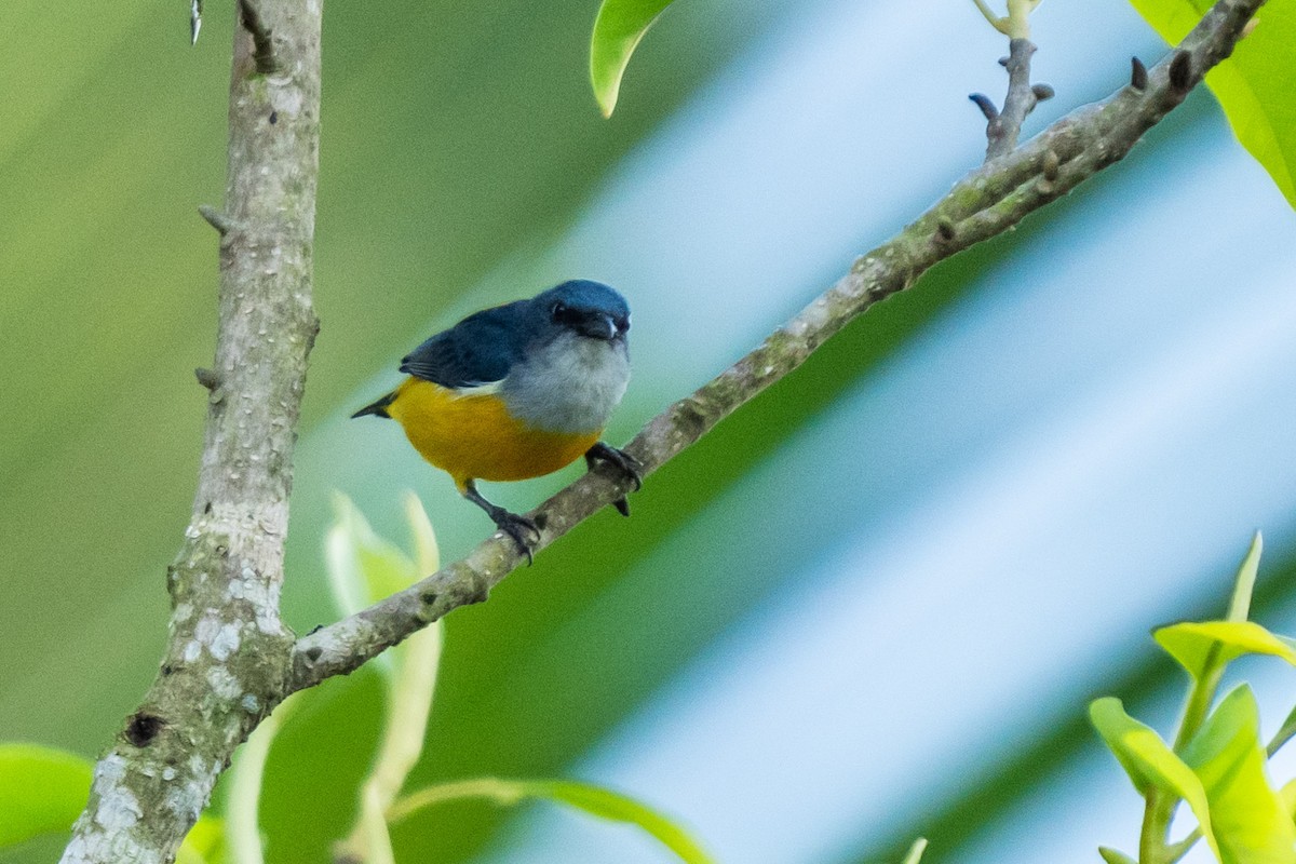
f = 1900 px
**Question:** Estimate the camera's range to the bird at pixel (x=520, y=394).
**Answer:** 20.1 inches

